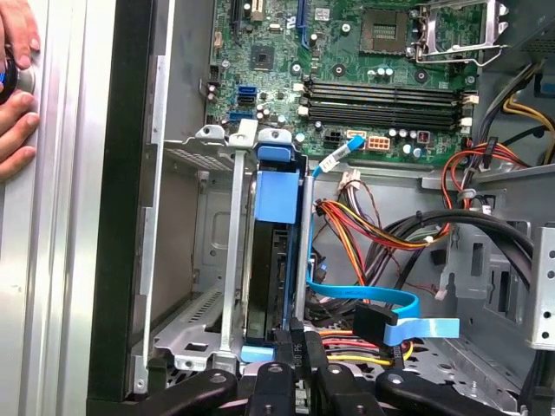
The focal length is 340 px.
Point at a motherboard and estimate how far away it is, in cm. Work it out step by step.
Location: (326, 71)
Edge pixels: (210, 74), (476, 84)
Span in the image = √((476 − 210)² + (84 − 74)²) = 266 px
Real span ≈ 24.6 cm
Distance from the camera = focal length × real span ÷ span in the image = 340 × 24.6 ÷ 266 = 31.4 cm
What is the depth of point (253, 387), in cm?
10.7
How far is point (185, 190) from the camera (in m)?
0.29
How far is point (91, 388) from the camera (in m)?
0.17
